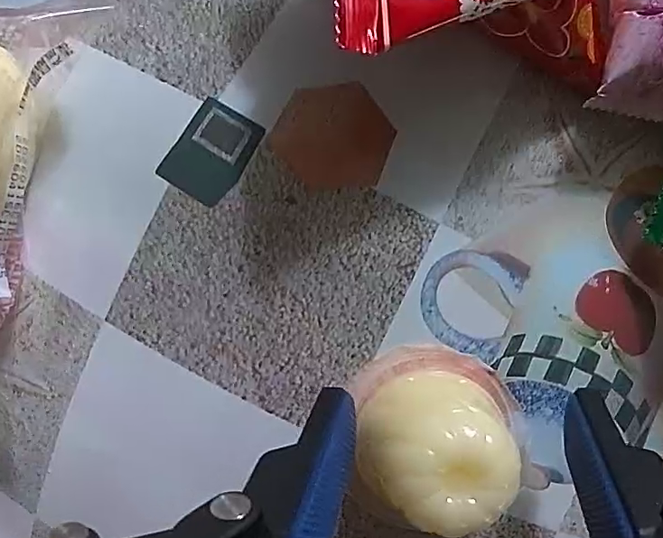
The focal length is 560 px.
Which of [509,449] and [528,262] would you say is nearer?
[509,449]

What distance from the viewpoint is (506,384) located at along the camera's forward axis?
132mm

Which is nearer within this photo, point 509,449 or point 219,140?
point 509,449

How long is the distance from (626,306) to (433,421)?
7.1cm

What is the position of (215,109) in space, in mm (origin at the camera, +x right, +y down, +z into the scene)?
(-31, -40, 137)

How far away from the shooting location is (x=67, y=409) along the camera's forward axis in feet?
0.43

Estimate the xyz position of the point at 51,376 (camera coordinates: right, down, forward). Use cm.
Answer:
(-7.5, 2.8, 13.1)

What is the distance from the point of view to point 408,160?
0.449 feet

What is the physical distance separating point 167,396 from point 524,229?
0.326 ft

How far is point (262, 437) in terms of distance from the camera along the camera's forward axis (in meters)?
0.13

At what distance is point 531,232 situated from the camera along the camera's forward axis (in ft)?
0.44

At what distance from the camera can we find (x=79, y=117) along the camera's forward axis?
137mm

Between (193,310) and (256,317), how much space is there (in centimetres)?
1.6

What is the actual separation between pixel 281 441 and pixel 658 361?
103 millimetres

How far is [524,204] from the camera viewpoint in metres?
0.14

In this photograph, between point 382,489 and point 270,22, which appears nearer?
point 382,489

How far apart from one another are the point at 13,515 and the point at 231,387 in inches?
3.14

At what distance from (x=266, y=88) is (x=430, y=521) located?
109 millimetres

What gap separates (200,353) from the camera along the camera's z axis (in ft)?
0.43

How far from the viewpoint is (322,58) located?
13.9 centimetres

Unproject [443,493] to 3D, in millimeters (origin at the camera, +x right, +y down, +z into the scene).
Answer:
(19, 42, 95)
